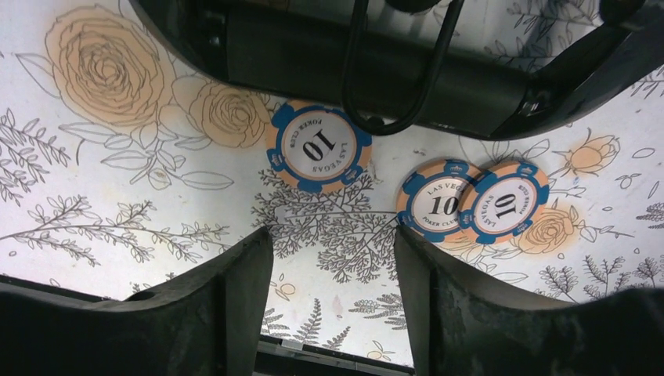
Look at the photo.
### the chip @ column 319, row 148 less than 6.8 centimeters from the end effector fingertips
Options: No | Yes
Yes

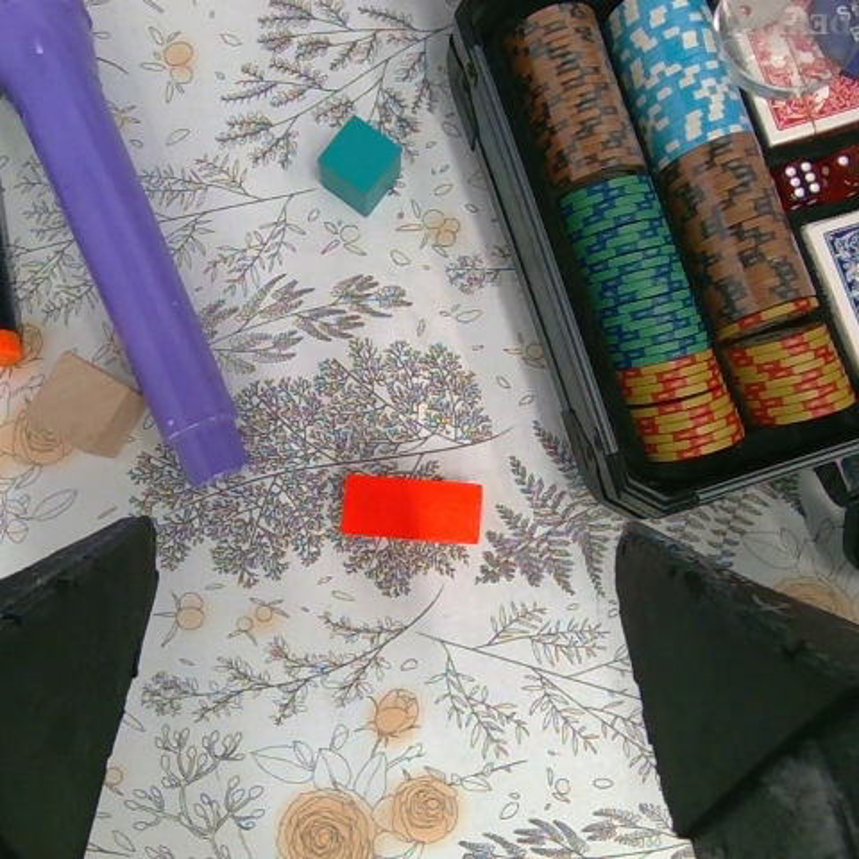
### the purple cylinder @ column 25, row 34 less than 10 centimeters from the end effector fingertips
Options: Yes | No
No

